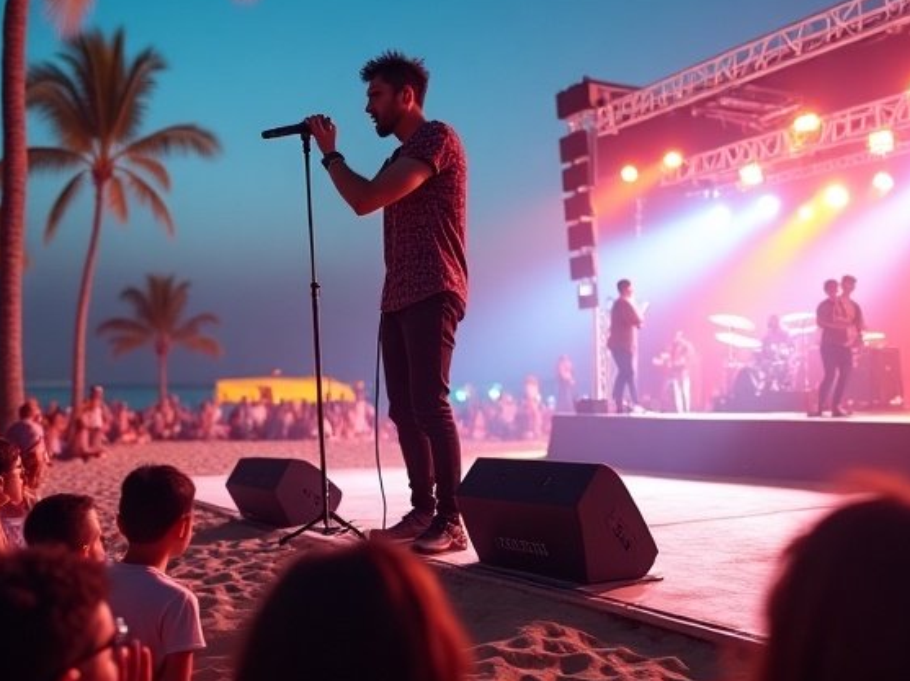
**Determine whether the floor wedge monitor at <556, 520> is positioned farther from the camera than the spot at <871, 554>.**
Yes

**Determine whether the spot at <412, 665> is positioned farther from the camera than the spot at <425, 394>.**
No

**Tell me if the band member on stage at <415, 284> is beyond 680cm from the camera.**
No

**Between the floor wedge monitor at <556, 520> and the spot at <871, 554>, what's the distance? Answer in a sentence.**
The direct distance between the floor wedge monitor at <556, 520> and the spot at <871, 554> works out to 248cm.

